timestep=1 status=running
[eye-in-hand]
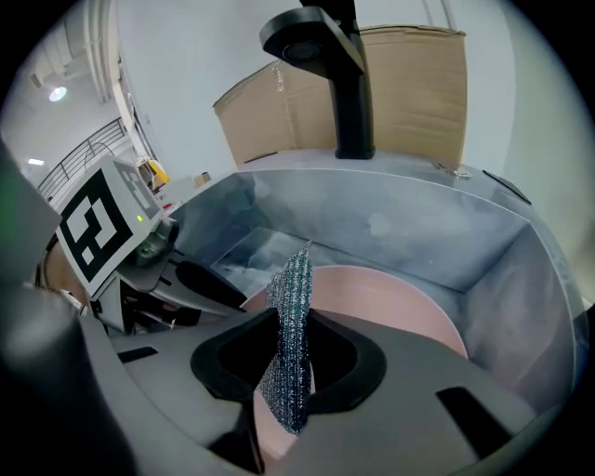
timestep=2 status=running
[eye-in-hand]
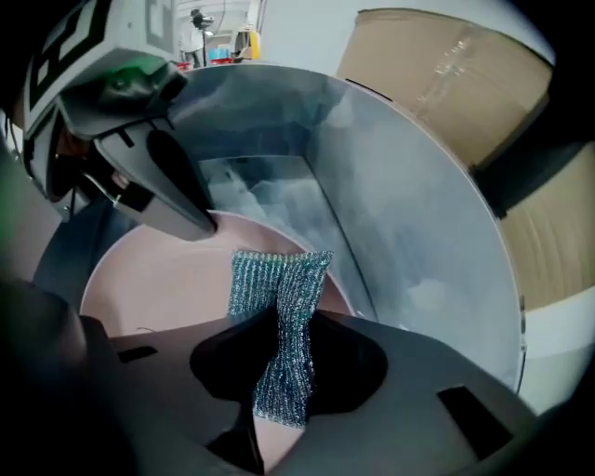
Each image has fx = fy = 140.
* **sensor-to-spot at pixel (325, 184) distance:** 18 centimeters.
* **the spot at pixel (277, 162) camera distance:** 20 centimeters.
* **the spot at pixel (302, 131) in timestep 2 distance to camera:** 18 centimeters.
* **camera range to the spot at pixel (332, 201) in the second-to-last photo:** 16 centimeters.
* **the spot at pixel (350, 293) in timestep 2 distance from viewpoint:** 13 centimeters.
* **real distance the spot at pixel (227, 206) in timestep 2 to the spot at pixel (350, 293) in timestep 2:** 16 centimeters.
